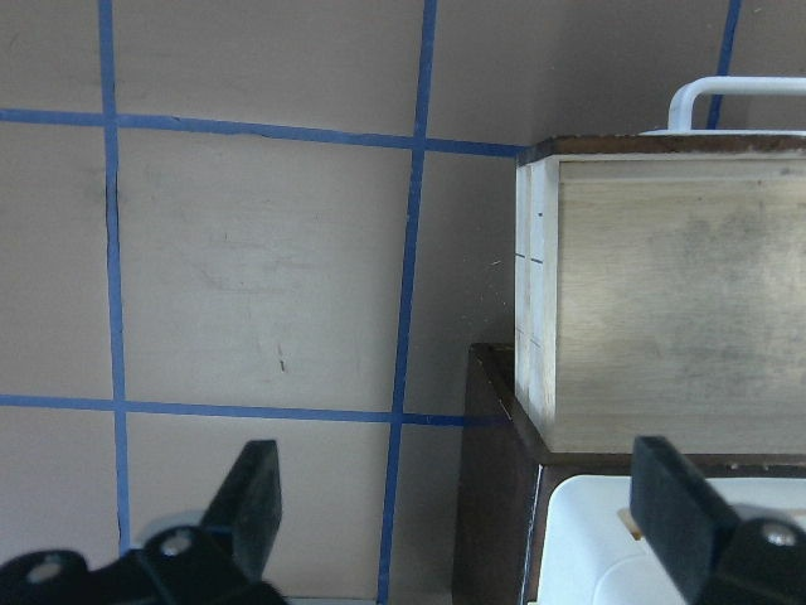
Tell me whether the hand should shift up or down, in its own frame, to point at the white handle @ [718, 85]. up
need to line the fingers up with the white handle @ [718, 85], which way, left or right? right
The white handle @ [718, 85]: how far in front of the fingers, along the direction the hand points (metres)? 0.206
